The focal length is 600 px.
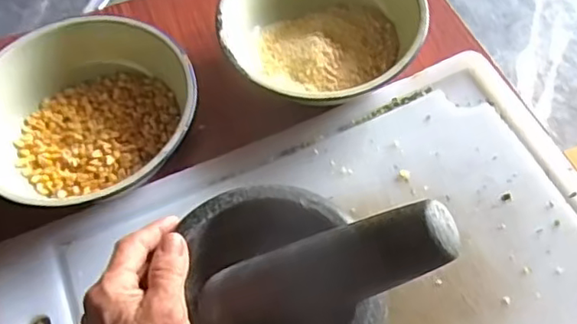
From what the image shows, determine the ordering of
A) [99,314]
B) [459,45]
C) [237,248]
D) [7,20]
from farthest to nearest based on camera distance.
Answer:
[7,20] > [459,45] > [237,248] > [99,314]

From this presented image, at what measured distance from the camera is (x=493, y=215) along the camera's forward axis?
1.594 ft

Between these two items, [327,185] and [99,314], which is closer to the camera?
[99,314]

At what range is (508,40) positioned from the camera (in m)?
1.198

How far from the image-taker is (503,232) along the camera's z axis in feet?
1.572

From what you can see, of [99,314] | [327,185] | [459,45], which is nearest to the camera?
[99,314]

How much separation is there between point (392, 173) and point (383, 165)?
0.039 feet

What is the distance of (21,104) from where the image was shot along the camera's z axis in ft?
1.835

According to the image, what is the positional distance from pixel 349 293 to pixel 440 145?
228mm

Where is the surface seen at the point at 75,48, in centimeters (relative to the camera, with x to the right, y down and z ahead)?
(-18.7, -10.0, 53.8)

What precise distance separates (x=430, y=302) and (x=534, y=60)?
873mm

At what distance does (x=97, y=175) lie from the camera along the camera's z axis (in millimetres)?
526

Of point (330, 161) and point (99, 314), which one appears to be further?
point (330, 161)

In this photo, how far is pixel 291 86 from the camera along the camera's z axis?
0.573 meters

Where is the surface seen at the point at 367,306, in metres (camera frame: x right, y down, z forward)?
(0.047, 0.085, 0.354)

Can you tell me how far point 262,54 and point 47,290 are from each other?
0.281 meters

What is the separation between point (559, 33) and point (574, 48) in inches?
2.01

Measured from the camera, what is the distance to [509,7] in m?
1.249

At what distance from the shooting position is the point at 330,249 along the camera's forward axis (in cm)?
33.5

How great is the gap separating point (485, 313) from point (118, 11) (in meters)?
0.474

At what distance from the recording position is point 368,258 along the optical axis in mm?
325

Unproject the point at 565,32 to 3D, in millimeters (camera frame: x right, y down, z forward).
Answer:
(584, -273, 1216)

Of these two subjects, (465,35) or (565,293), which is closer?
(565,293)
